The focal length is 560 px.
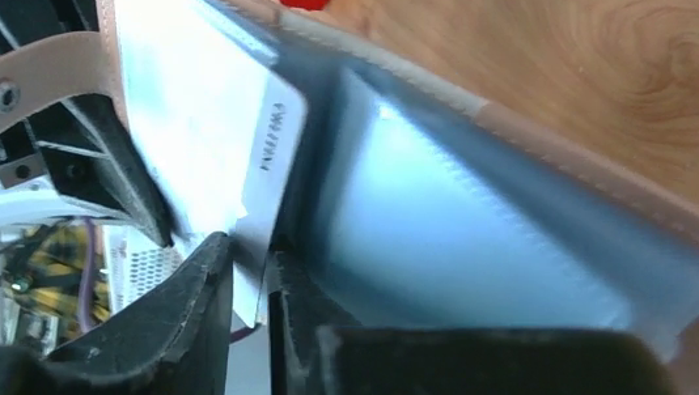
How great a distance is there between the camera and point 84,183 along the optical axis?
208mm

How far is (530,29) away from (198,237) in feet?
0.46

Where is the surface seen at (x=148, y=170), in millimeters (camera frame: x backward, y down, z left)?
(-165, -8, 61)

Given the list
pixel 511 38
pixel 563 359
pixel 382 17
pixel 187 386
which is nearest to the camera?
pixel 563 359

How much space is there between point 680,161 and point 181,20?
0.432 ft

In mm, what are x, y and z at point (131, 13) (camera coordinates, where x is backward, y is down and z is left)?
(-130, -45, 54)

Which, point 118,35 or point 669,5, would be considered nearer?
point 118,35

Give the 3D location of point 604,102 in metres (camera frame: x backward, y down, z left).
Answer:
(-0.180, -0.029, -0.076)

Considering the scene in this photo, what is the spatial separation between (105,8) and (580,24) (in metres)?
0.14

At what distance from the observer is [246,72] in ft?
0.37

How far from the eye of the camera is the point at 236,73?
0.12 meters

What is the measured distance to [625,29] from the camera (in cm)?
17.3

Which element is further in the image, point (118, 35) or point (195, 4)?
point (118, 35)

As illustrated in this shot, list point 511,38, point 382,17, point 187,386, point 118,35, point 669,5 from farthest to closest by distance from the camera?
1. point 382,17
2. point 511,38
3. point 669,5
4. point 118,35
5. point 187,386

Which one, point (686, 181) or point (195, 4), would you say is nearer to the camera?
point (195, 4)

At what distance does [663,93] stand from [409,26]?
5.70 inches

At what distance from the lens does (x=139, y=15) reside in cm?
12.9

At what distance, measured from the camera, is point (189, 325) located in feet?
0.28

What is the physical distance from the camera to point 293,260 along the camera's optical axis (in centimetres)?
12.1

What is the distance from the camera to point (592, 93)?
0.18 m

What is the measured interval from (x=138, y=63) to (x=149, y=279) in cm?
82.6

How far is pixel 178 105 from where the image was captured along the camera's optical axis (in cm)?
13.6
